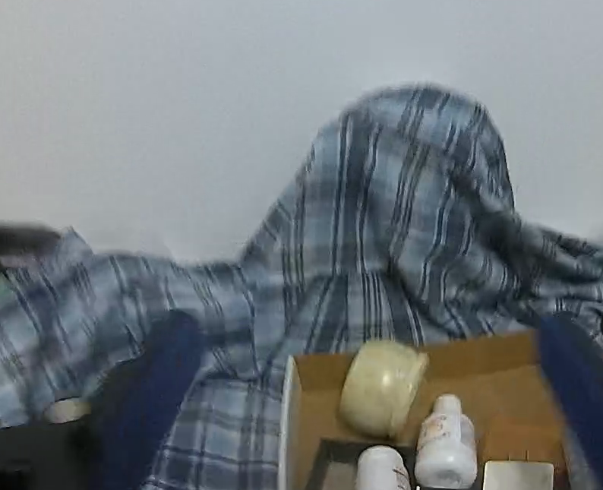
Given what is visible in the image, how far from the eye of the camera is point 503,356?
37.2 centimetres

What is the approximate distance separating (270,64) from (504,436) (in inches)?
16.40

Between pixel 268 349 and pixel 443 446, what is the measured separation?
0.552 ft

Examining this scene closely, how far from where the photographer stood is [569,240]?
0.401 metres

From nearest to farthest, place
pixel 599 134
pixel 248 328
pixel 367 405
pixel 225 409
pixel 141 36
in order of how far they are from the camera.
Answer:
pixel 367 405 → pixel 225 409 → pixel 248 328 → pixel 141 36 → pixel 599 134

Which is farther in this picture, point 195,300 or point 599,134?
point 599,134

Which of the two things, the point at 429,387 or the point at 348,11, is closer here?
the point at 429,387

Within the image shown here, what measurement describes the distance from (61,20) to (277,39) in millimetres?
252

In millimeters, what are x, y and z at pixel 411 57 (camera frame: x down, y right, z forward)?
(-204, 117, 469)

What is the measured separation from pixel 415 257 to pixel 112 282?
0.875 feet

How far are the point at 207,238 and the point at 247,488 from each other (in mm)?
315

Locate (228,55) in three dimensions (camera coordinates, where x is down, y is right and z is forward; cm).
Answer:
(-19.7, -8.1, 46.1)

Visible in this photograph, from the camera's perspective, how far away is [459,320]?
1.354 feet

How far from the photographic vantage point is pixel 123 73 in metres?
0.461

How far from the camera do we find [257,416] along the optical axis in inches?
13.99

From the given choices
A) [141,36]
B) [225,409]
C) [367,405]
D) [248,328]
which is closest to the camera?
[367,405]

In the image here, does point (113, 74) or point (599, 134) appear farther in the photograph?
point (599, 134)

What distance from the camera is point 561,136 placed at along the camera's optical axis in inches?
20.25

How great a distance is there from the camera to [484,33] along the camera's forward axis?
1.505 feet

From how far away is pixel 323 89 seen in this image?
0.481 meters

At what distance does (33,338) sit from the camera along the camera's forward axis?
0.343 m

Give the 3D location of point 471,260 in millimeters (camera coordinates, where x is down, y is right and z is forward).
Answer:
(16, 150, 396)

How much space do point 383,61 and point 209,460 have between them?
1.372 feet
